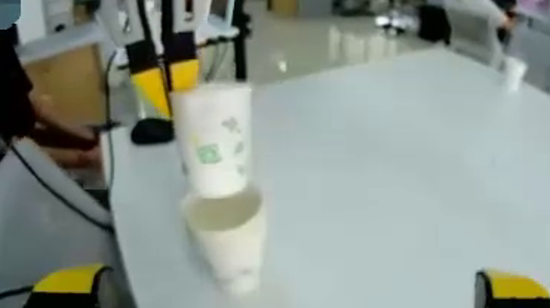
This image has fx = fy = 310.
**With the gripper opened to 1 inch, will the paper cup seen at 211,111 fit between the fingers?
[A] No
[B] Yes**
A

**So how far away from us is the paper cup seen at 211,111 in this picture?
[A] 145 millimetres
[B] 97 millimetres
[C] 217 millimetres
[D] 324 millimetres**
C

